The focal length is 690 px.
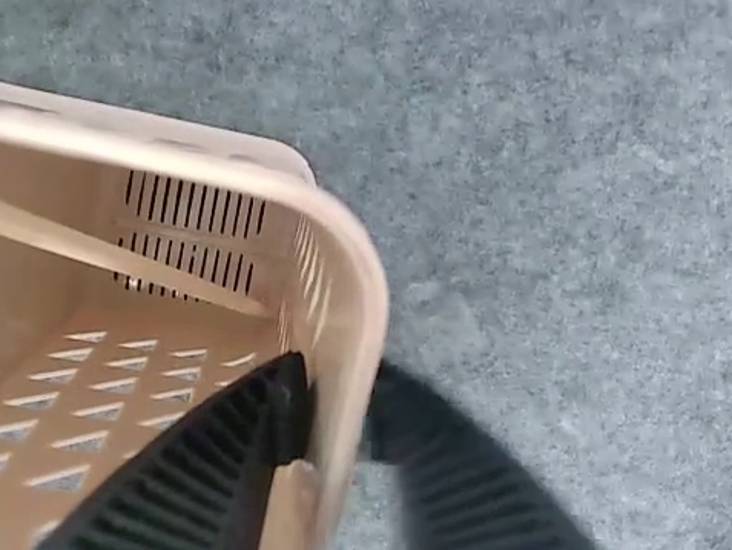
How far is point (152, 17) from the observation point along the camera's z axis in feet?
0.758

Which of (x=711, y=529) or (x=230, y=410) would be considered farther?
(x=711, y=529)

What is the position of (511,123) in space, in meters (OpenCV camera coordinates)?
(0.052, -0.054, 0.249)

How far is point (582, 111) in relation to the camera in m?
0.251

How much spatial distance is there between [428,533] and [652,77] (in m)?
0.215

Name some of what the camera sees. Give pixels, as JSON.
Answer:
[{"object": "beige slotted plastic basket", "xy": [353, 271]}]

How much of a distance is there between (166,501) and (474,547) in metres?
0.040

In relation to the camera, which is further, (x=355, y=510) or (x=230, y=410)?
(x=355, y=510)

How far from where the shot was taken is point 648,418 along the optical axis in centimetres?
27.4

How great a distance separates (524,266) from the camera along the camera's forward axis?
25.9cm

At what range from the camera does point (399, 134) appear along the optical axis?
0.804 feet

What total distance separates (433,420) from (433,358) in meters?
0.147

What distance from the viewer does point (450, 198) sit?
0.824ft

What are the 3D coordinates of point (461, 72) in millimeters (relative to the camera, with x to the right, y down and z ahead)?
(34, -71, 244)

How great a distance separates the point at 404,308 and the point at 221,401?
149mm

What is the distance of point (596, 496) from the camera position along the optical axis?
27.7 cm

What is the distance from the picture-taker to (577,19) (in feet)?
0.805

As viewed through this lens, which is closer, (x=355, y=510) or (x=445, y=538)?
(x=445, y=538)
